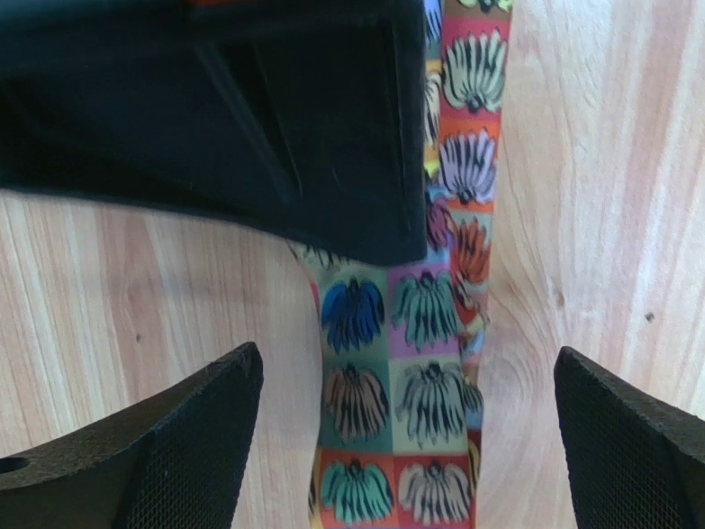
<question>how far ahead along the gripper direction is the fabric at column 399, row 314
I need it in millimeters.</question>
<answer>8 mm.</answer>
